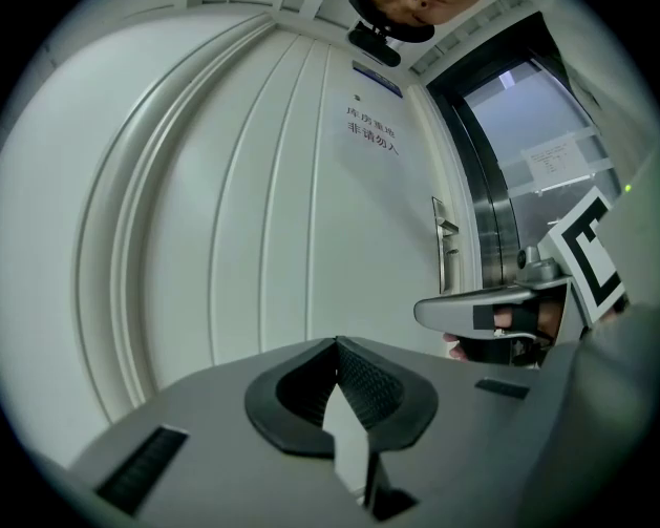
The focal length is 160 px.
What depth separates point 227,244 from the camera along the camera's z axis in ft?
0.726

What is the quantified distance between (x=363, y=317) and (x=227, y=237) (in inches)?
11.33

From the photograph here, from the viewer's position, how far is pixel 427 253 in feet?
1.406

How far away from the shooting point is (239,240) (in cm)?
23.0

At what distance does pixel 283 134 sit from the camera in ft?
0.887

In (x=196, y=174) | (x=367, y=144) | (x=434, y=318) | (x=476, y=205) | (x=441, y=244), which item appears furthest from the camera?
(x=476, y=205)

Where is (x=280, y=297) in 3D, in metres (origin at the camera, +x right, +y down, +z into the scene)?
(-0.080, 0.055, 0.250)

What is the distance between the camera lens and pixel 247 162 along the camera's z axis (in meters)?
0.239

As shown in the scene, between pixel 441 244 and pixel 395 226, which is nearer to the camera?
pixel 395 226

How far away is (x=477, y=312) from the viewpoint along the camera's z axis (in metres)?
0.092

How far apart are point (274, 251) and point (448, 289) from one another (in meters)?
0.542

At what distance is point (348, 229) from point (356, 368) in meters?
0.268

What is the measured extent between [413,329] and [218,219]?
19.31 inches

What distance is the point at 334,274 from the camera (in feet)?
0.961

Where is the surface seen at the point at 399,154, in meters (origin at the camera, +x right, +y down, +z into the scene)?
(0.219, -0.347, 0.421)

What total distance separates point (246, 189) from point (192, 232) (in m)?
0.111

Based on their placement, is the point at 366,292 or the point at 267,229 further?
the point at 366,292

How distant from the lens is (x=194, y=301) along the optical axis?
194mm

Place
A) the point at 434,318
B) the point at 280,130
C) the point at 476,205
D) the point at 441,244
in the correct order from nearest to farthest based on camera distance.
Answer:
the point at 434,318, the point at 280,130, the point at 441,244, the point at 476,205

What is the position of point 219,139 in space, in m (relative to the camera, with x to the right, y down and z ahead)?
(-0.207, -0.233, 0.216)

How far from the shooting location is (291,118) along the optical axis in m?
0.279

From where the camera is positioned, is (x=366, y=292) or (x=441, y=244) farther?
(x=441, y=244)

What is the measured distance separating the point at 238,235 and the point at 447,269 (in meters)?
0.588
